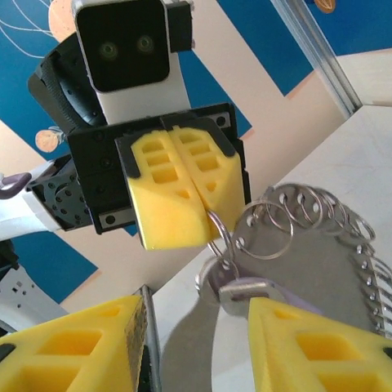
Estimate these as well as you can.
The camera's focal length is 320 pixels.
Query: Relative to my fingertips, how far to the side is the key at 247,287? (Unit: cm)
Result: 1.9 right
Query: find the forward offset of the key at 247,287 from the fingertips along the gripper's pointing direction
(Unit: cm) Digits only.
Result: 2.4
